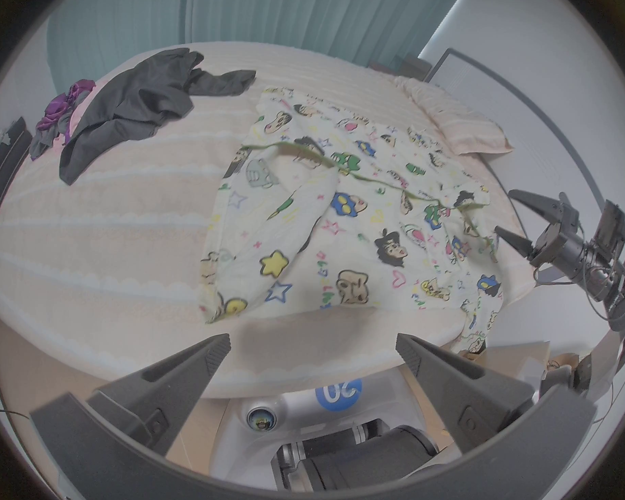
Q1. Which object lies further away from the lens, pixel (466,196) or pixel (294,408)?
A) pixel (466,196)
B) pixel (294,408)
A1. A) pixel (466,196)

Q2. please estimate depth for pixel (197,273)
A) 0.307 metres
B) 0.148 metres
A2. B) 0.148 metres

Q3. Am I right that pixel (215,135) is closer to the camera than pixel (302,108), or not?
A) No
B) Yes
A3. B) Yes

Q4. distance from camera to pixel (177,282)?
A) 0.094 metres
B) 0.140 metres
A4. B) 0.140 metres

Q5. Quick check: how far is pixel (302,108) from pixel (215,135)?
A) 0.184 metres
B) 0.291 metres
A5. A) 0.184 metres

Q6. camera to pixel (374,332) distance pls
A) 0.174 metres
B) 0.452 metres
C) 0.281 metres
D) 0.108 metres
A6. A) 0.174 metres

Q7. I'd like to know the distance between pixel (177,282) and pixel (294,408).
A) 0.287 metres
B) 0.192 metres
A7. A) 0.287 metres

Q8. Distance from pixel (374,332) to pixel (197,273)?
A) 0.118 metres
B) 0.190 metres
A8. B) 0.190 metres

